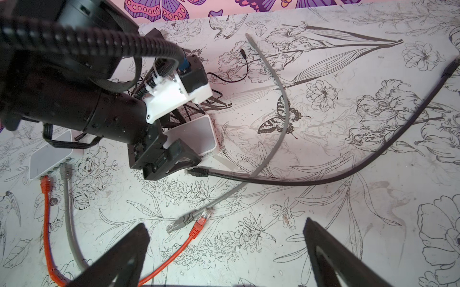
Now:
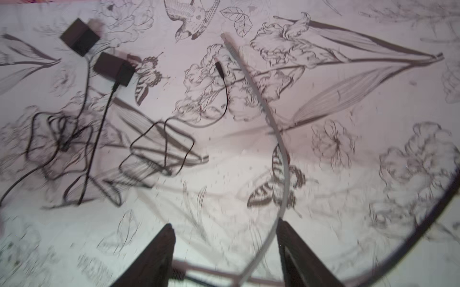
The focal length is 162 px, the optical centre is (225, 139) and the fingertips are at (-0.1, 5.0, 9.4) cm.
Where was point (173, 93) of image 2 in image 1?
[210, 68]
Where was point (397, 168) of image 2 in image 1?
[370, 107]
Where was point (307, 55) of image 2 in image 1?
[304, 44]
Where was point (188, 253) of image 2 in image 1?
[212, 163]
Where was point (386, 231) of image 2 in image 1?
[362, 147]
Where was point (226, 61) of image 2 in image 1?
[248, 49]
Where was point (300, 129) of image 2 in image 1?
[298, 86]
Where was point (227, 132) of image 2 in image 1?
[245, 89]
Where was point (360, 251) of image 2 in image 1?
[342, 160]
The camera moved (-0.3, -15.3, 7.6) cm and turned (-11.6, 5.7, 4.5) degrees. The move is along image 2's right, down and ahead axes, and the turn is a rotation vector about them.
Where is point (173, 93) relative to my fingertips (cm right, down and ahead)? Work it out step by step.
In image 1: (210, 68)
Lens distortion: small, but non-square pixels can throw off triangulation
Depth ~ 25.8 cm
Right of the camera ~ -8.3 cm
Down from the camera ~ -6.9 cm
Offset = (right, down, depth) - fingertips = (-8.3, -6.9, 25.8) - (-0.1, 5.0, 9.4) = (-8.2, -11.9, 16.4) cm
Would the fingertips close on that exact spot? no
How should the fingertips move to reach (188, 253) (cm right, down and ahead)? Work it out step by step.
In image 1: (212, 163)
Lens distortion: small
Corrected for the turn = (212, 163) rotated by (11.6, -5.7, -4.5) degrees = (196, 132)
Shift in y = 132 - 253 = -121 px
Pixels from centre = 132 - 139 = -7 px
Depth = (focal length * move down - pixels from centre * move ahead) / shift = (162 * (-15.3) - (-7) * 7.6) / (-121) = (-2478.6 - (-53.2)) / (-121) = -2425.4 / (-121) = 20.0 cm
Right of the camera ~ -4.6 cm
Down from the camera ~ 13.2 cm
Offset = (right, down, depth) - fingertips = (-4.6, 13.2, 20.0) - (-0.1, 5.0, 9.4) = (-4.5, 8.2, 10.6) cm
Would the fingertips close on that exact spot? no
